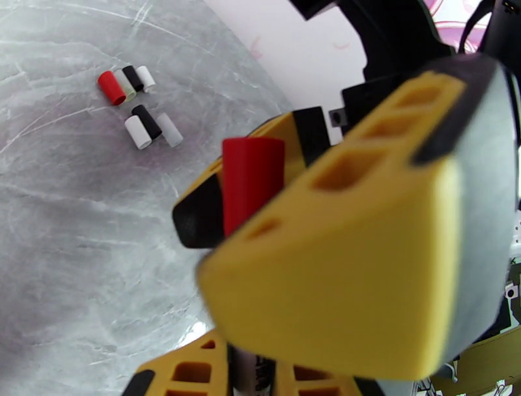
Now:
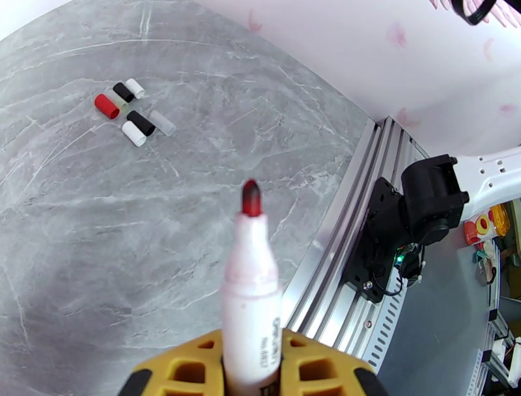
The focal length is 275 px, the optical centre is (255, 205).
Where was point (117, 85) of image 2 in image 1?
[127, 68]
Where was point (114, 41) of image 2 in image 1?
[130, 17]
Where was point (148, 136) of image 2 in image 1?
[153, 140]
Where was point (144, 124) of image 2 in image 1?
[152, 125]
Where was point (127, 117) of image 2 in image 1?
[134, 110]
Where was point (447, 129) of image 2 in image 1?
hidden
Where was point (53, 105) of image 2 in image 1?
[49, 61]
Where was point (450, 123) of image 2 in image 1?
hidden
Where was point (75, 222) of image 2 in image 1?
[53, 224]
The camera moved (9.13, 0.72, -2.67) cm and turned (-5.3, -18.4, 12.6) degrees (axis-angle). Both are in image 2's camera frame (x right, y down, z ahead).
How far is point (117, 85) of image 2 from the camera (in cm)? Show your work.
Match in image 1: (127, 68)
Lens distortion: too large to triangulate
Estimated depth: about 29.5 cm
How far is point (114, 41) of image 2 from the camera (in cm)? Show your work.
Match in image 1: (130, 17)
Lens distortion: too large to triangulate
Estimated depth: about 34.3 cm
